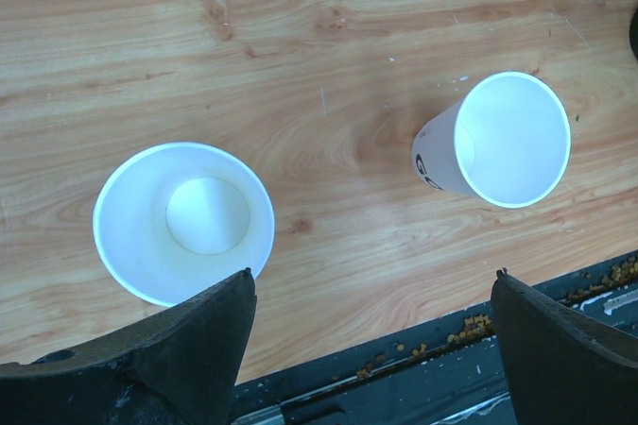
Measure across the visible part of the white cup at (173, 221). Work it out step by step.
Actual size ≈ 8.7 cm
Opposite edges: (98, 248), (265, 190)
Apparent size = √((265 - 98)² + (248 - 190)²) = 177 px
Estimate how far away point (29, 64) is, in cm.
27.7
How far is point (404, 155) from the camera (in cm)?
36.2
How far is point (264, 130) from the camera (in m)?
0.326
